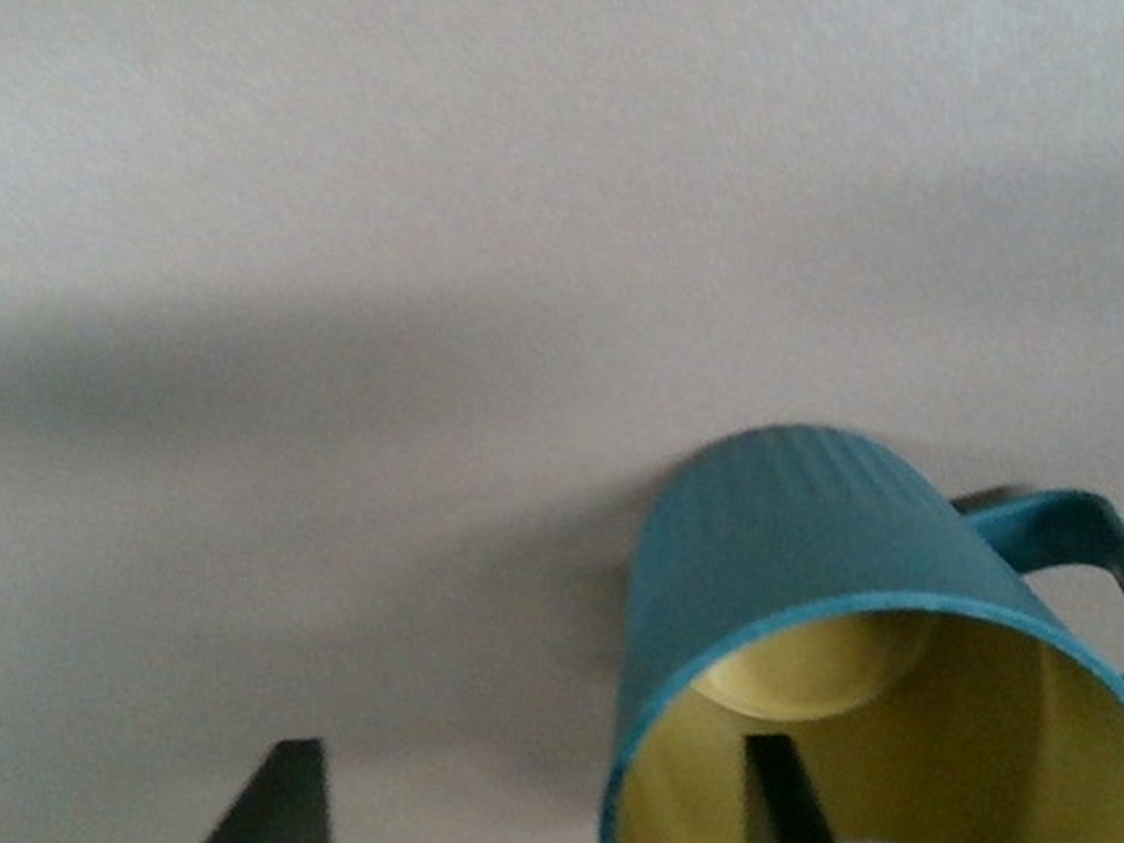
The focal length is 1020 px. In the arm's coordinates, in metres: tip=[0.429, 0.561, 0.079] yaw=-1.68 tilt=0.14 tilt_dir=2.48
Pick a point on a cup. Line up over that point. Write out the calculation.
Cup: pixel (888, 691)
Going straight down, the gripper lands at: (578, 588)
Gap right in the image ~ 0.069 m
Gap up in the image ~ -0.019 m
Image right, in the arm's axes = (cos(yaw), sin(yaw)) = (cos(-1.68), sin(-1.68)) = (-0.109, -0.994)
Image up, in the arm's axes = (-sin(yaw), cos(yaw)) = (0.994, -0.109)
Move = gap right * image right + gap up * image up = 0.069 * (-0.109, -0.994) + (-0.019) * (0.994, -0.109) = (-0.026, -0.067) m
New position = tip + move = (0.429, 0.561) + (-0.026, -0.067) = (0.403, 0.494) m
Length of the move = sqrt((-0.026)**2 + (-0.067)**2) = 0.072 m
Lined up before the move (within 0.02 m)? 0.072 >= 0.02, so no
